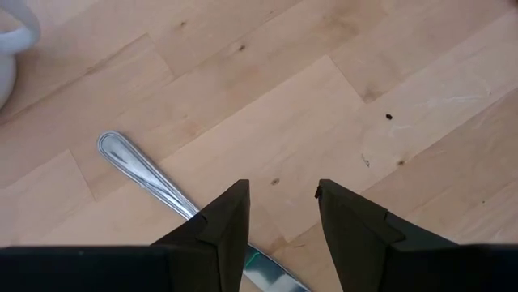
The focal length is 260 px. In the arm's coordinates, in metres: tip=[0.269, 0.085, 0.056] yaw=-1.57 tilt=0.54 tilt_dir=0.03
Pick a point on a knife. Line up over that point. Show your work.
Knife: at (267, 274)
Going straight down, the gripper lands at: (278, 196)
Error right in the picture: about -0.007 m
Error up in the picture: about -0.050 m
Picture right, in the arm's axes = (cos(yaw), sin(yaw)) = (cos(-1.57), sin(-1.57)) = (0.001, -1.000)
Picture up, in the arm's axes = (-sin(yaw), cos(yaw)) = (1.000, 0.001)
Move = error right * picture right + error up * picture up = -0.007 * (0.001, -1.000) + (-0.050) * (1.000, 0.001) = (-0.050, 0.007) m
Target = tip + move = (0.269, 0.085) + (-0.050, 0.007) = (0.219, 0.092) m
Distance to move = sqrt((-0.050)^2 + 0.007^2) = 0.050 m
Lined up before moving (within 0.02 m)? 0.050 >= 0.02, so no
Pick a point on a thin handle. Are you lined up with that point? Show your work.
Thin handle: at (20, 39)
Going straight down, the gripper lands at: (278, 196)
Error right in the picture: about -0.181 m
Error up in the picture: about 0.107 m
Picture right, in the arm's axes = (cos(yaw), sin(yaw)) = (cos(-1.57), sin(-1.57)) = (0.001, -1.000)
Picture up, in the arm's axes = (-sin(yaw), cos(yaw)) = (1.000, 0.001)
Move = error right * picture right + error up * picture up = -0.181 * (0.001, -1.000) + 0.107 * (1.000, 0.001) = (0.107, 0.181) m
Target = tip + move = (0.269, 0.085) + (0.107, 0.181) = (0.376, 0.266) m
Distance to move = sqrt(0.107^2 + 0.181^2) = 0.210 m
Lined up (within 0.02 m)? 0.210 >= 0.02, so no
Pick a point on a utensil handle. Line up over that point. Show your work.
Utensil handle: at (119, 151)
Going straight down, the gripper lands at: (278, 196)
Error right in the picture: about -0.112 m
Error up in the picture: about 0.031 m
Picture right, in the arm's axes = (cos(yaw), sin(yaw)) = (cos(-1.57), sin(-1.57)) = (0.001, -1.000)
Picture up, in the arm's axes = (-sin(yaw), cos(yaw)) = (1.000, 0.001)
Move = error right * picture right + error up * picture up = -0.112 * (0.001, -1.000) + 0.031 * (1.000, 0.001) = (0.031, 0.112) m
Target = tip + move = (0.269, 0.085) + (0.031, 0.112) = (0.300, 0.197) m
Distance to move = sqrt(0.031^2 + 0.112^2) = 0.116 m
Lined up before moving (within 0.02 m)? 0.116 >= 0.02, so no
